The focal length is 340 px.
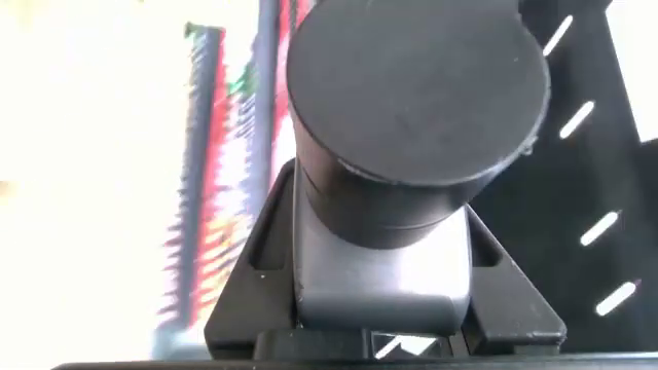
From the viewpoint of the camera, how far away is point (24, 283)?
0.55 metres
